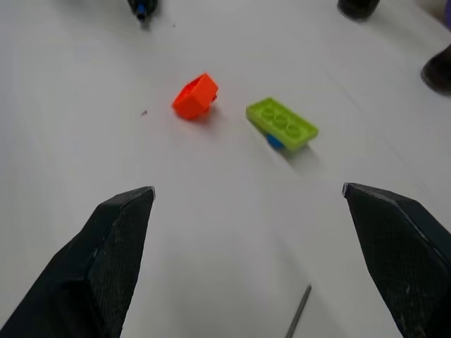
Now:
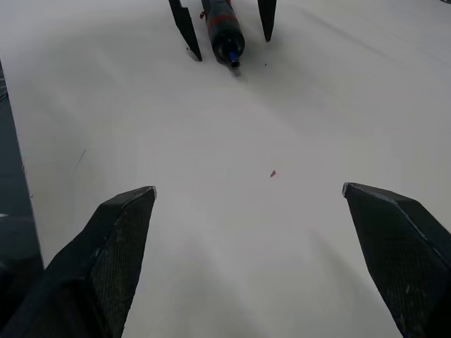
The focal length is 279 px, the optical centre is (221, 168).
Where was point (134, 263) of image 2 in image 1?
on the gripper
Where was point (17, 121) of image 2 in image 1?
out of view
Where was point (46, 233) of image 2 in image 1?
out of view
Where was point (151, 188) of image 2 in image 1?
on the gripper
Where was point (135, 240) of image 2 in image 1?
on the gripper
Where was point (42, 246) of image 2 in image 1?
out of view
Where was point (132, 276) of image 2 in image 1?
on the gripper
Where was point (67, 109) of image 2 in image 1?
out of view
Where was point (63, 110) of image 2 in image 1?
out of view
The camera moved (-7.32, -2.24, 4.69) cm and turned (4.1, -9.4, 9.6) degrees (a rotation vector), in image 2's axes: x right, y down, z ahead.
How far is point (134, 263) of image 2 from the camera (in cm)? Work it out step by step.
Same point in image 1: it moves with the camera, so can't triangulate
Depth by eye ≈ 7.9 cm
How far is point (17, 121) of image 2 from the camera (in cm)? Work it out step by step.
Same point in image 1: out of view, so can't triangulate
Depth by eye ≈ 25.8 cm
